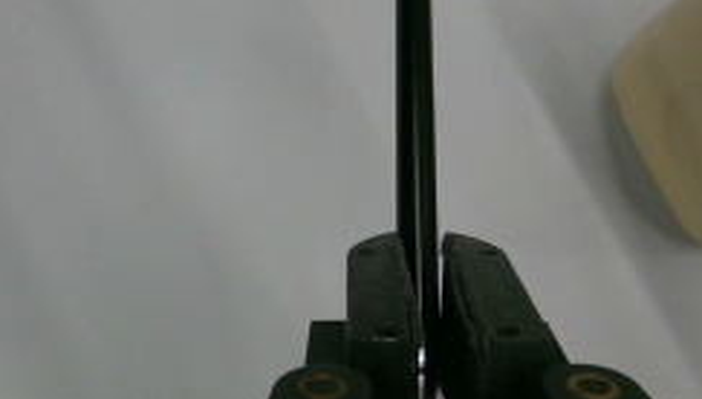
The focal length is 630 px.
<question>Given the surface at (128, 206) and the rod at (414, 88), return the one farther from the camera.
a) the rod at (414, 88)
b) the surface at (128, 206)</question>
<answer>b</answer>
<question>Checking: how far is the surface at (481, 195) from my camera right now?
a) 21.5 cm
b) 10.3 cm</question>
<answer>a</answer>
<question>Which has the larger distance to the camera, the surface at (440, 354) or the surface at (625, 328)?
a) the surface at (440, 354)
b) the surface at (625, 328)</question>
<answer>b</answer>
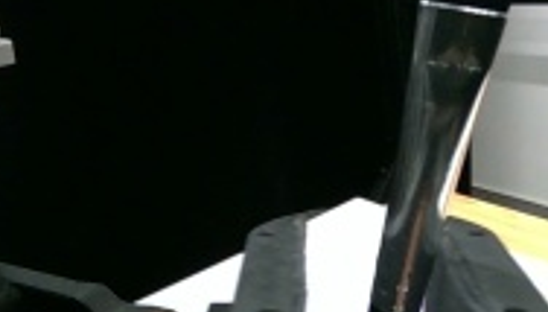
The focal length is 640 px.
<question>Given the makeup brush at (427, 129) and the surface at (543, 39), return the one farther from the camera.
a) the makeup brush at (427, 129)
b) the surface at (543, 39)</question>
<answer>b</answer>
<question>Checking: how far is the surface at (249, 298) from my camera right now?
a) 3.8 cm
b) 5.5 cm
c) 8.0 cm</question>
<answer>c</answer>
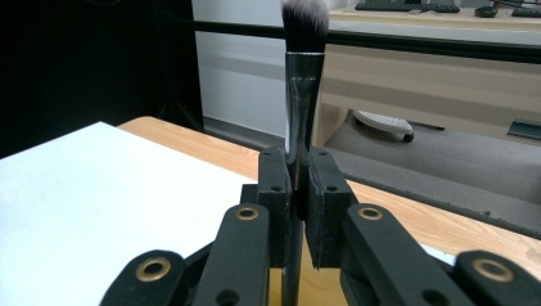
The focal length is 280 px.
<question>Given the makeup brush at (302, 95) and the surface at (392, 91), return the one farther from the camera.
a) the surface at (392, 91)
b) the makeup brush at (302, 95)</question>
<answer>a</answer>
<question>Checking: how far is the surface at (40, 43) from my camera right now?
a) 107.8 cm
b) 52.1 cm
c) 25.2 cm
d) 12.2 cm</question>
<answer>a</answer>
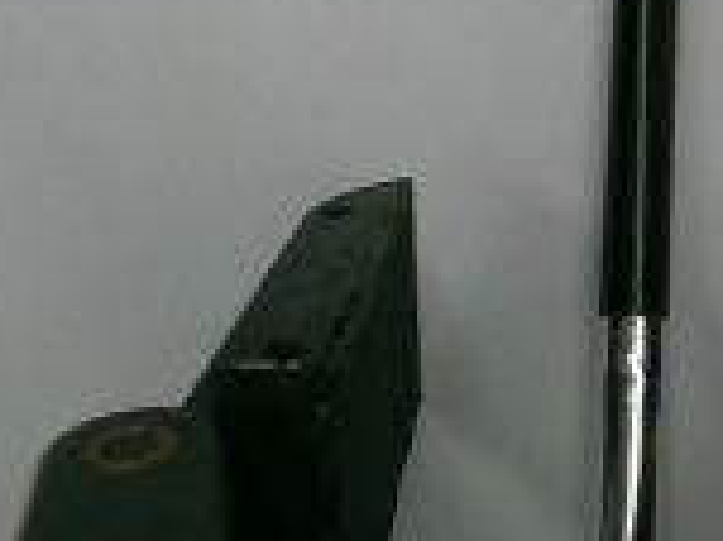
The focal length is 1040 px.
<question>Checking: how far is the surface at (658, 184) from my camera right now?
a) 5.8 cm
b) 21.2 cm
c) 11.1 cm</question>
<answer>c</answer>
